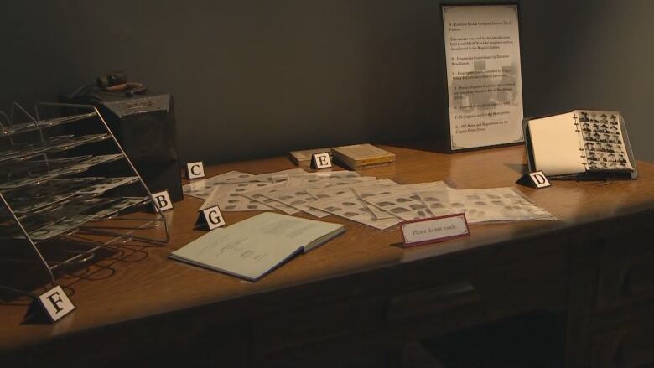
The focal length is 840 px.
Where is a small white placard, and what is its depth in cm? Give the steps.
Location: (434, 230)
Endpoints: (402, 235), (467, 224)
Size in pixels = sqrt((467 - 402)**2 + (235 - 224)**2) = 66 px
Real size ~ 12.6 cm
Depth = focal length * real size / size in pixels = 840 * 12.6 / 66 = 160.4 cm
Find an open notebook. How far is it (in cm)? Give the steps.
Location: (256, 244)
Endpoints: (172, 257), (343, 227)
Size in pixels = sqrt((343 - 172)**2 + (257 - 227)**2) = 174 px
Real size ~ 32.9 cm
Depth = focal length * real size / size in pixels = 840 * 32.9 / 174 = 158.8 cm
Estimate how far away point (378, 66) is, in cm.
239.9
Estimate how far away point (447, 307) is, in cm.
160.9
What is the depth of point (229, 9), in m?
2.163
